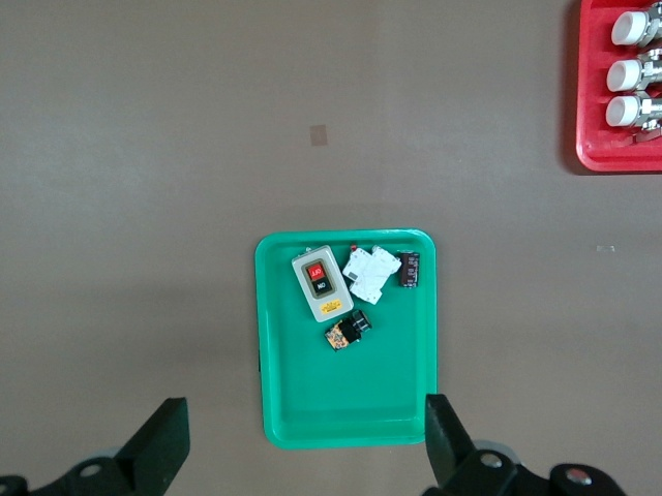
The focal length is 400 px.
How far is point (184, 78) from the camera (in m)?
0.577
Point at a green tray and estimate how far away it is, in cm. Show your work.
Position in the image: (357, 395)
Edges: (344, 230), (351, 445)
Size in the image = √((351 - 344)² + (445 - 230)²) = 215 px
True size ≈ 33.0 cm
Distance from the camera = focal length × true size / size in the image = 400 × 33.0 / 215 = 61.4 cm
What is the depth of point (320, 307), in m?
0.565
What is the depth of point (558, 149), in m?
0.597
